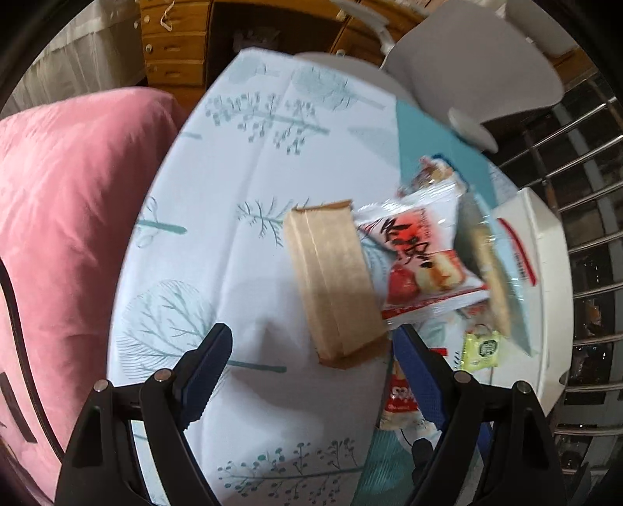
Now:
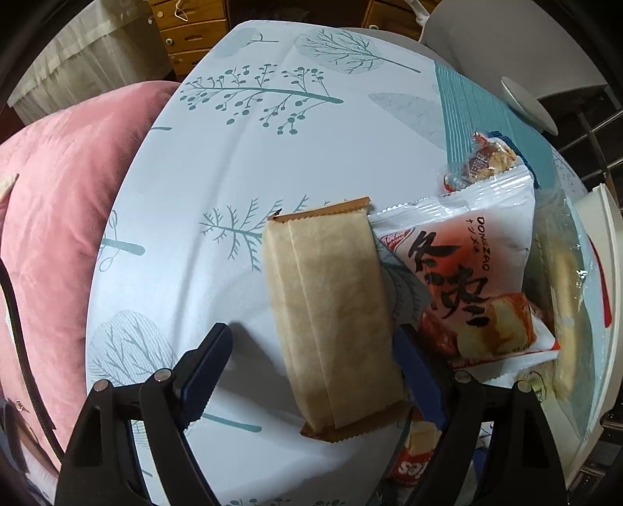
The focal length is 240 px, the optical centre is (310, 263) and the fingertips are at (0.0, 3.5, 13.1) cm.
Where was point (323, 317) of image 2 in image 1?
[330, 273]
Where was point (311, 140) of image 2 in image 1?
[311, 159]
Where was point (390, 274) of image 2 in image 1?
[366, 250]
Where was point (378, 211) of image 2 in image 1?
[357, 209]
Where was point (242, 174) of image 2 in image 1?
[264, 179]
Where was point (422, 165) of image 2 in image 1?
[383, 180]
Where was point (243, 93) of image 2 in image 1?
[258, 117]
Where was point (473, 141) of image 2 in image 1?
[420, 162]
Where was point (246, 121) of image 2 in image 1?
[263, 140]
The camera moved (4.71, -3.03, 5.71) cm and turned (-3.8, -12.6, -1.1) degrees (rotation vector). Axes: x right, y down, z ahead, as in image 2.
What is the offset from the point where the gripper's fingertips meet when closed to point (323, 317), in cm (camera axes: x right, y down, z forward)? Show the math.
Match in image 1: (330, 273)
Lens distortion: small
Without the rotation = (330, 273) rotated by (3.8, 12.6, 1.1) degrees = (385, 258)
Parallax in x = 385 - 323 = 62 px
Pixels from centre = 385 - 310 = 75 px
Depth = (focal length * move right - pixels from centre * move ahead) / parallax = (240 * 4.71 - 75 * 5.71) / 62 = (1130.4 - 428.25) / 62 = 702.15 / 62 = 11.3 cm
Right of the camera = (x - centre x) * depth / focal length = (323 - 310) * 11.3 / 240 = 0.6 cm
Down from the camera = (y - centre y) * depth / focal length = (317 - 263) * 11.3 / 240 = 2.5 cm
From the fingertips = (right, down, depth) - fingertips = (0.6, 2.5, 11.3) - (0.0, 3.5, 13.1) = (0.6, -1.0, -1.8) cm
Would closing now pinch that exact spot? maybe
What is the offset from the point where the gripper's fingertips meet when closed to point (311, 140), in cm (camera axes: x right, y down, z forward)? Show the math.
Match in image 1: (311, 159)
Lens distortion: small
Without the rotation = (311, 159) rotated by (3.8, 12.6, 1.1) degrees = (368, 137)
Parallax in x = 368 - 311 = 57 px
Pixels from centre = 368 - 310 = 58 px
Depth = (focal length * move right - pixels from centre * move ahead) / parallax = (240 * 4.71 - 58 * 5.71) / 57 = (1130.4 - 331.18) / 57 = 799.22 / 57 = 14.0 cm
Right of the camera ≈ 0.1 cm
Down from the camera ≈ -8.0 cm
From the fingertips = (right, down, depth) - fingertips = (0.1, -8.0, 14.0) - (0.0, 3.5, 13.1) = (0.1, -11.5, 0.9) cm
Would closing now pinch that exact spot? no
